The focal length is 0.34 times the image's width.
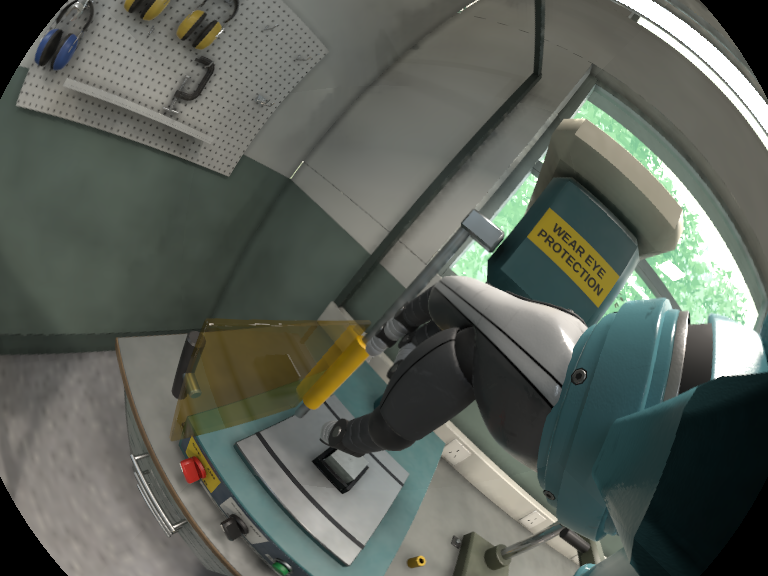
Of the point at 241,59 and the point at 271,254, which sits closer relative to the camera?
the point at 241,59

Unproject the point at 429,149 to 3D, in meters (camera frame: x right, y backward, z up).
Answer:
(0.162, -0.818, 0.493)

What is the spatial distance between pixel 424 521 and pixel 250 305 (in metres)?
1.115

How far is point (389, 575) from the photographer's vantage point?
0.261 meters

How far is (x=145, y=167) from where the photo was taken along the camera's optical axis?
52.3 cm

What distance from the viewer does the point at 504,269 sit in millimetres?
202

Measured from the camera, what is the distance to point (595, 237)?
16.9 centimetres

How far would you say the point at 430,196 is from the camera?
0.756 metres

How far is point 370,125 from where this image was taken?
3.007ft

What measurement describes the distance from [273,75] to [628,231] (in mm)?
1021

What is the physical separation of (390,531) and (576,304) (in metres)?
0.408

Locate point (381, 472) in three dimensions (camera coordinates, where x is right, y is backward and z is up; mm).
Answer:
(-4, -366, -318)

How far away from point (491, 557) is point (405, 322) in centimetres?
67.7

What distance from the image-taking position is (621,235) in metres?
0.157

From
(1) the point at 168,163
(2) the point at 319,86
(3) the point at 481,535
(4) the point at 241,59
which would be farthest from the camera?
(2) the point at 319,86

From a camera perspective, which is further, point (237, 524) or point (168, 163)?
point (168, 163)

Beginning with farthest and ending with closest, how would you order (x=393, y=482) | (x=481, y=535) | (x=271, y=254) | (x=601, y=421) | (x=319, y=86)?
1. (x=271, y=254)
2. (x=319, y=86)
3. (x=481, y=535)
4. (x=393, y=482)
5. (x=601, y=421)

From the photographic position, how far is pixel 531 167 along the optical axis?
0.740 meters

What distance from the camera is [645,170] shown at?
128mm

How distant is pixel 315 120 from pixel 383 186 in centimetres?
45.7

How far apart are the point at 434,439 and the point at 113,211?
1.248 metres

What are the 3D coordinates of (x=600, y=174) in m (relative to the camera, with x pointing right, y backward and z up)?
(0.195, -0.158, 0.102)

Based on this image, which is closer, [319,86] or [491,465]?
[491,465]
